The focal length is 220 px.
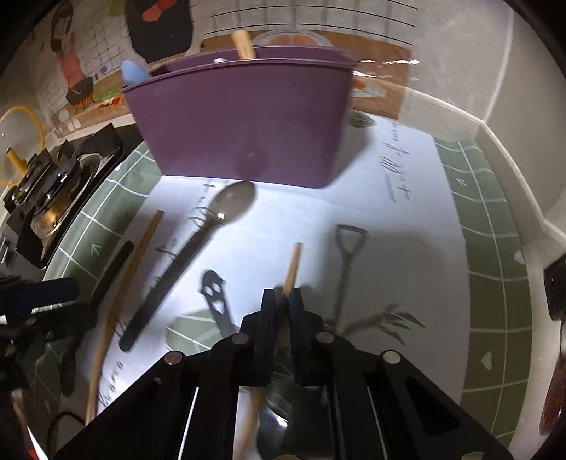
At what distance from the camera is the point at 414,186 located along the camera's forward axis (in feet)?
0.587

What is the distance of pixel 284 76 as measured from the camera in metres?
0.100

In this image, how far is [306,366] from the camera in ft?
0.225

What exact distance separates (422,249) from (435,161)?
14.2cm

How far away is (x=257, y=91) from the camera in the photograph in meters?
0.112

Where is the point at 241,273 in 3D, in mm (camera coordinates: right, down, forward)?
(-27, 22, 140)

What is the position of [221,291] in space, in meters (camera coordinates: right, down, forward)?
(-0.039, 0.033, 0.134)

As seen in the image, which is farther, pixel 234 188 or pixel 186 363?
pixel 234 188

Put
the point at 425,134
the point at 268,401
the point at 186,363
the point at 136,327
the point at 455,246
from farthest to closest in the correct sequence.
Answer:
the point at 425,134
the point at 455,246
the point at 136,327
the point at 268,401
the point at 186,363

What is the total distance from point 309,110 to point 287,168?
0.054 m

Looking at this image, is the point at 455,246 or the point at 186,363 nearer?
the point at 186,363

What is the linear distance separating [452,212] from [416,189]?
4.4 centimetres

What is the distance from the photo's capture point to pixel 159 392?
1.86 inches

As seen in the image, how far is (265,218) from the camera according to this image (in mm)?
163

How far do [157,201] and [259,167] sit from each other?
0.336 feet

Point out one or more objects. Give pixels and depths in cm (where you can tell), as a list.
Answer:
- wooden handle (243, 44)
- thin light wooden chopstick (293, 264): 14.3 cm
- small shovel-shaped metal spoon (348, 248): 14.7 cm
- light blue utensil (133, 73)
- purple plastic utensil holder (244, 120): 13.3 cm

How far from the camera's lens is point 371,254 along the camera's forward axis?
14.4 cm

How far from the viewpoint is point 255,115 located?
0.128 m
